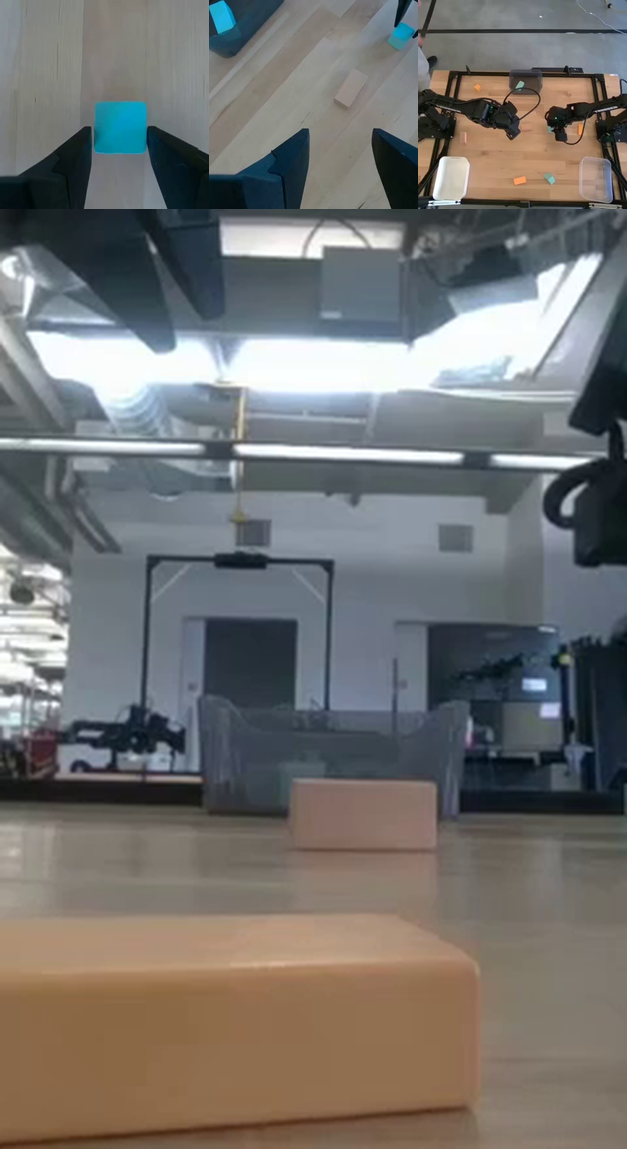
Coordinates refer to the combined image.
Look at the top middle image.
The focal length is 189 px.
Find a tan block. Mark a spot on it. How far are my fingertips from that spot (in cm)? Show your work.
Where the fingertips would meet: pixel (338, 139), depth: about 11.0 cm
Tan block: pixel (350, 87), depth: about 31.5 cm
Forward = object depth - fingertip depth = 31.5 - 11.0 = 20.5 cm
Right of the fingertips: about 3.8 cm
Down from the fingertips: about -5.0 cm
Straight-line distance = sqrt(forward^2 + right^2 + down^2) = sqrt(20.5^2 + 3.8^2 + (-5.0)^2) = 21.4 cm
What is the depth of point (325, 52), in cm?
35.4
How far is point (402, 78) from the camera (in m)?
0.34
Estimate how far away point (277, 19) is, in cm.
36.9
